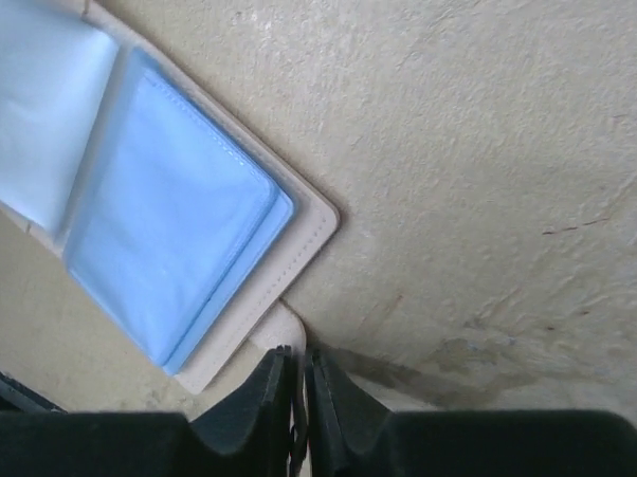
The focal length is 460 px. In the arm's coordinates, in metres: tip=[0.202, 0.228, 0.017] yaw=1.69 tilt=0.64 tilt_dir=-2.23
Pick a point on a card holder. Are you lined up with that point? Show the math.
Card holder: at (165, 234)
Going straight down, the gripper lands at: (307, 332)
Gap right in the image ≈ -0.051 m
Gap up in the image ≈ 0.029 m
Image right, in the arm's axes = (cos(yaw), sin(yaw)) = (cos(1.69), sin(1.69)) = (-0.119, 0.993)
Image up, in the arm's axes = (-sin(yaw), cos(yaw)) = (-0.993, -0.119)
Move = gap right × image right + gap up × image up = -0.051 × (-0.119, 0.993) + 0.029 × (-0.993, -0.119) = (-0.023, -0.054) m
Target = tip + move = (0.202, 0.228) + (-0.023, -0.054) = (0.179, 0.174) m
Distance to move = √((-0.023)² + (-0.054)²) = 0.059 m
Lined up (within 0.02 m)? 0.059 ≥ 0.02, so no
